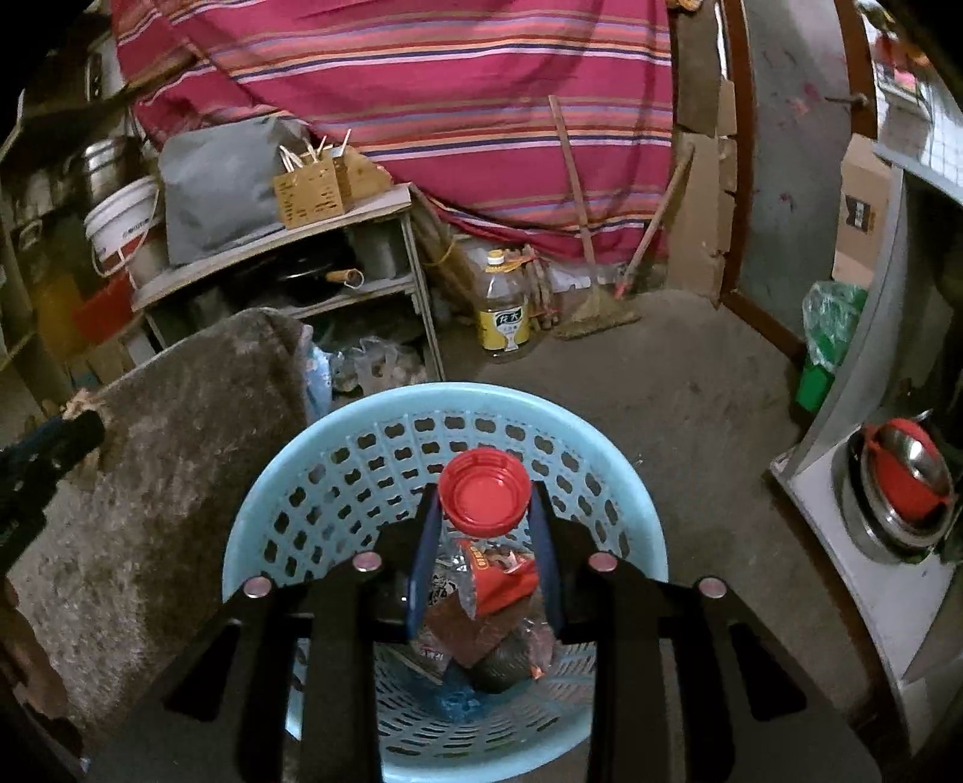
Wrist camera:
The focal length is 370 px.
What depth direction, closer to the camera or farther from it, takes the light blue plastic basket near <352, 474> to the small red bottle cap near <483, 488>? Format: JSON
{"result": "closer"}
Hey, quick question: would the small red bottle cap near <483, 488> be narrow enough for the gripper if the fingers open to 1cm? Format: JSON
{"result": false}
